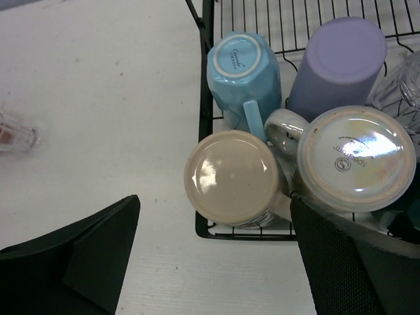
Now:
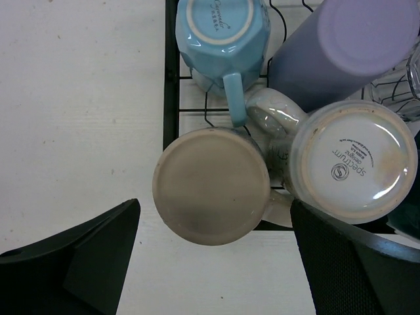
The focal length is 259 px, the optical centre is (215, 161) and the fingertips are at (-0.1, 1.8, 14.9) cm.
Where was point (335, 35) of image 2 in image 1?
[321, 59]
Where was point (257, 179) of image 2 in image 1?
[267, 168]
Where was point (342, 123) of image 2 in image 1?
[338, 123]
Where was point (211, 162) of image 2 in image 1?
[230, 154]
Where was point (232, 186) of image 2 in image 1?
[247, 173]
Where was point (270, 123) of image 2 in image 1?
[288, 147]
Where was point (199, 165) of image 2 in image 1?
[220, 157]
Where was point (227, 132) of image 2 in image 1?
[241, 131]
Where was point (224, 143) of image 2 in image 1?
[240, 140]
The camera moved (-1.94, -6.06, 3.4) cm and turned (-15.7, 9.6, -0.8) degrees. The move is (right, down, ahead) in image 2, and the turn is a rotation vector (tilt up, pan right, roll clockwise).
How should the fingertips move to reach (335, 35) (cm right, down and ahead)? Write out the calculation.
Match in image 1: (321, 59)
Lens distortion: small
With the camera's turn undone = (321, 59) rotated by (15.7, -9.6, 0.8) degrees = (287, -25)
Shift in y = -25 − 35 = -60 px
Pixels from centre = -25 − 161 = -186 px
Depth = (focal length × move down − pixels from centre × move ahead) / shift = (259 × (-6.06) − (-186) × 3.4) / (-60) = (-1569.54 − (-632.4)) / (-60) = -937.14 / (-60) = 15.6 cm
Right of the camera ≈ 7.4 cm
Down from the camera ≈ -7.7 cm
From the fingertips = (right, down, depth) − fingertips = (7.4, -7.7, 15.6) − (-0.1, 1.8, 14.9) = (7.5, -9.5, 0.7) cm
Would the fingertips close on that exact spot? no
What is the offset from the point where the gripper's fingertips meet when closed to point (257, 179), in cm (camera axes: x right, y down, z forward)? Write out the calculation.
Match in image 1: (267, 168)
Lens distortion: small
With the camera's turn undone = (267, 168) rotated by (15.7, -9.6, 0.8) degrees = (224, 97)
Shift in y = 97 − 179 = -82 px
Pixels from centre = 97 − 161 = -64 px
Depth = (focal length × move down − pixels from centre × move ahead) / shift = (259 × (-6.06) − (-64) × 3.4) / (-82) = (-1569.54 − (-217.6)) / (-82) = -1351.94 / (-82) = 16.5 cm
Right of the camera = (x − centre x) × depth / focal length = (257 − 215) × 16.5 / 259 = 2.7 cm
Down from the camera = (y − centre y) × depth / focal length = (179 − 161) × 16.5 / 259 = 1.1 cm
From the fingertips = (right, down, depth) − fingertips = (2.7, 1.1, 16.5) − (-0.1, 1.8, 14.9) = (2.8, -0.7, 1.6) cm
Would the fingertips close on that exact spot? no
